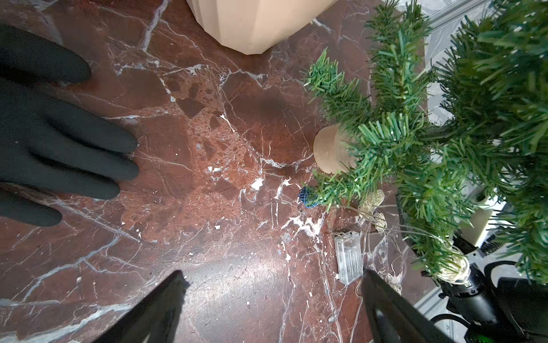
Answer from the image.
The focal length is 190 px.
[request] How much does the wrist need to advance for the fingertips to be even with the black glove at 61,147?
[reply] 9.5 cm
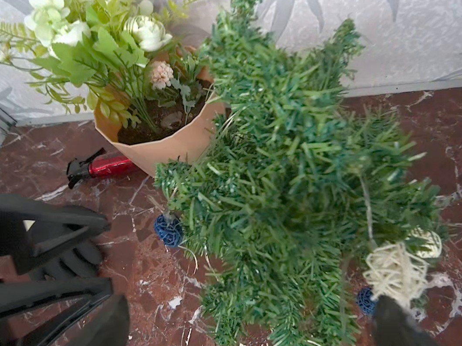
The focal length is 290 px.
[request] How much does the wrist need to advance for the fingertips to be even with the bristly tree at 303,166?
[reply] 6.8 cm
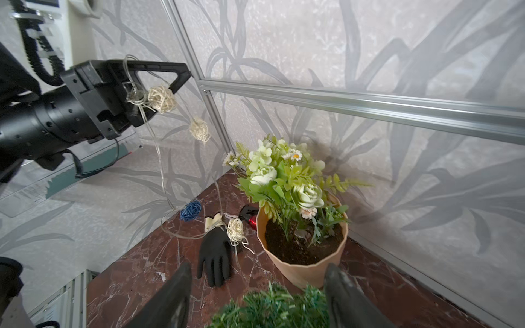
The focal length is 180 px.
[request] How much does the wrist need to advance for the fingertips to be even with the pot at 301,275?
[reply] 17.7 cm
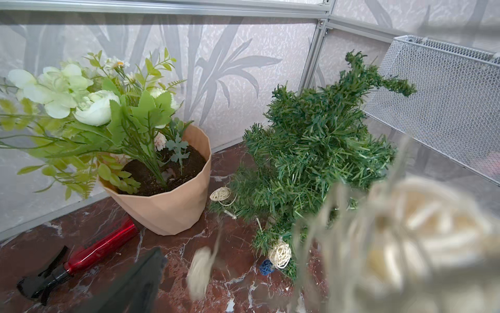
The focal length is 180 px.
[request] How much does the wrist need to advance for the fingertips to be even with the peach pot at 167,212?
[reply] 17.5 cm
